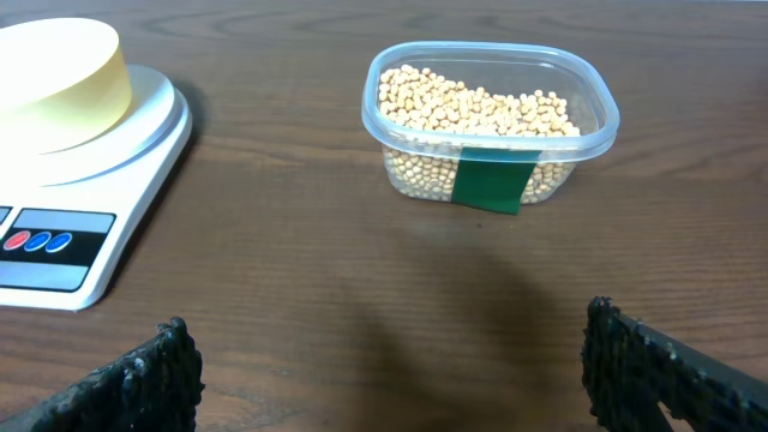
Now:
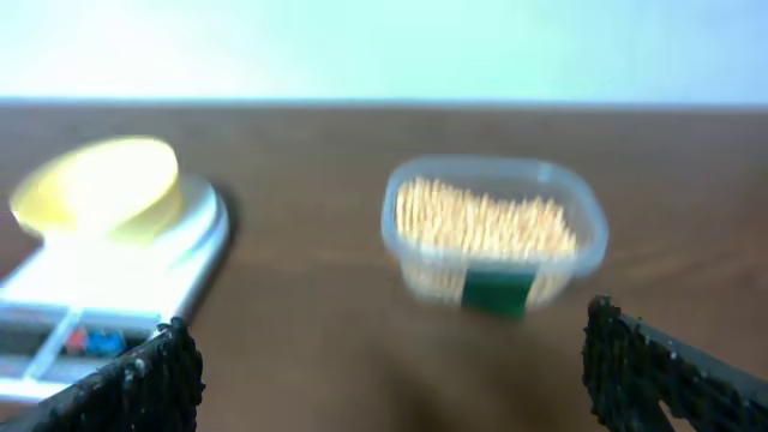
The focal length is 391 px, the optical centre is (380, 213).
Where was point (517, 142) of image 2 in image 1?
[515, 35]
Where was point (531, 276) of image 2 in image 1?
[530, 165]
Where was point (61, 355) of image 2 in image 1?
[3, 259]
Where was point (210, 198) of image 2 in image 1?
[167, 92]
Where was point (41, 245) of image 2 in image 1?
out of view
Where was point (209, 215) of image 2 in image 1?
[167, 109]
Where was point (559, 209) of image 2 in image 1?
[562, 99]
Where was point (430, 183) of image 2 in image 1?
[418, 71]
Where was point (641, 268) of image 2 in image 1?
[642, 166]
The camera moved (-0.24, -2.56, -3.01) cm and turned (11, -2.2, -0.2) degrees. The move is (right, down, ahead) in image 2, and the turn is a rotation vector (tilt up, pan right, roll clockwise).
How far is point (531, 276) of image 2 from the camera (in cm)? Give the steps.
Match in image 1: (530, 165)
Lens distortion: small
With the camera's turn undone = (530, 165) rotated by (-11, 2.2, 0.2) degrees = (547, 241)
Disparity in y = 241 - 276 = -35 px
Pixels from centre = 241 - 213 = 28 px
Depth = (focal length * move down - pixels from centre * move ahead) / disparity = (391 * (-2.56) - 28 * (-3.01)) / (-35) = (-1000.96 - (-84.28)) / (-35) = -916.68 / (-35) = 26.2 cm
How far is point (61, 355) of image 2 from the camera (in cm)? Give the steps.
Match in image 1: (3, 259)
Lens distortion: small
With the camera's turn undone = (3, 259) rotated by (-11, 2.2, 0.2) degrees = (16, 333)
Disparity in x = 16 - 61 = -45 px
Pixels from centre = 16 - 380 = -364 px
Depth = (focal length * move right - pixels from centre * move ahead) / disparity = (391 * (-0.24) - (-364) * (-3.01)) / (-45) = (-93.84 - 1095.64) / (-45) = -1189.48 / (-45) = 26.4 cm
